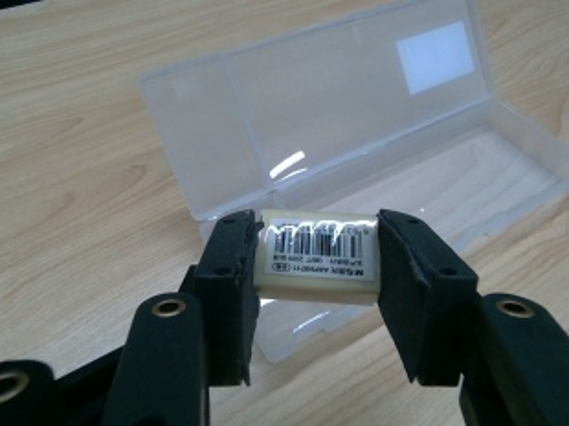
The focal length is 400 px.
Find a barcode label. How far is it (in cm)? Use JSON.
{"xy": [316, 248], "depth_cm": 9.2}
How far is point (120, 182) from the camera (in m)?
0.231
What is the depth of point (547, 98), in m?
0.295
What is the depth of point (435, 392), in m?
0.168
